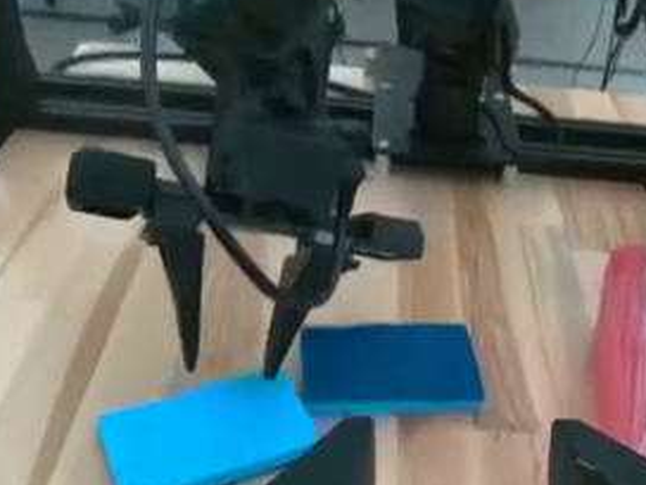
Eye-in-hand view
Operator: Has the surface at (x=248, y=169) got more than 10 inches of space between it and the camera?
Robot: yes
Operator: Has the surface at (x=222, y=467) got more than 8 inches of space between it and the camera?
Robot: yes
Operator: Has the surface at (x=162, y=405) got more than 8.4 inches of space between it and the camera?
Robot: yes
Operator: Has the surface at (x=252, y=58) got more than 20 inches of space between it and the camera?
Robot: no
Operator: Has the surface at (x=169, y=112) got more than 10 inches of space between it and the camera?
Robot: yes
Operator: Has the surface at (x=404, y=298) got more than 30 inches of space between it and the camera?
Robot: no
